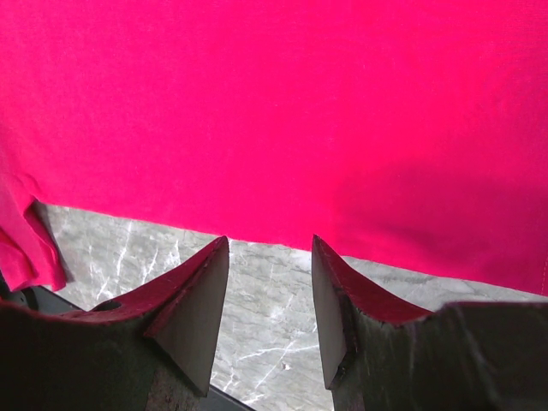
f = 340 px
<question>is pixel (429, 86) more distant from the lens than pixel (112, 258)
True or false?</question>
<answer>false</answer>
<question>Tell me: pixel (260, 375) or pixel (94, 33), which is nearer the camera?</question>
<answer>pixel (94, 33)</answer>
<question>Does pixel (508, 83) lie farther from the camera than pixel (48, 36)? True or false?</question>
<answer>false</answer>
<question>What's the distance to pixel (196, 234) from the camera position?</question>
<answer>about 23.6 centimetres</answer>
